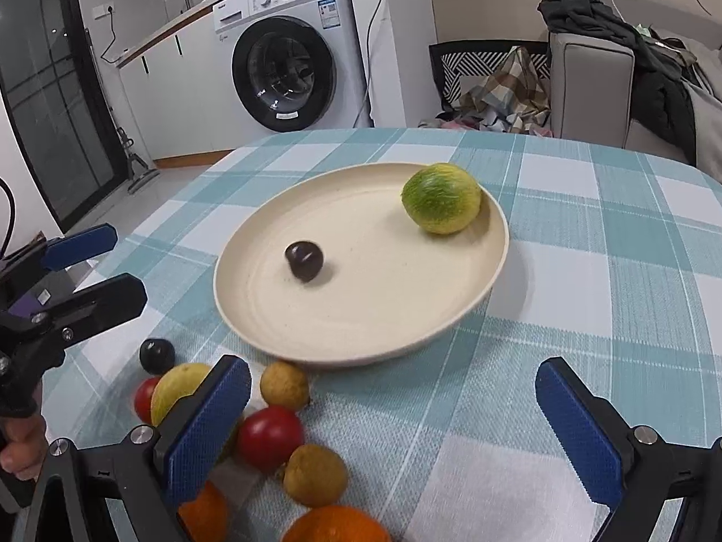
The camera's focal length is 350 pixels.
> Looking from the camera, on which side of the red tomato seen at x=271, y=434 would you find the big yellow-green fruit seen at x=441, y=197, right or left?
Right
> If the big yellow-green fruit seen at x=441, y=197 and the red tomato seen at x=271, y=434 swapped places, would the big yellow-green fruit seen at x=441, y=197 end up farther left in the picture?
Yes
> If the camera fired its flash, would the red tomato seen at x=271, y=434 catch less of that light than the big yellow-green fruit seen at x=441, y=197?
No
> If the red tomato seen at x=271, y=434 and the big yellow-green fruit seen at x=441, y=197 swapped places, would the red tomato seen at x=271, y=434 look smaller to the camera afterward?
Yes
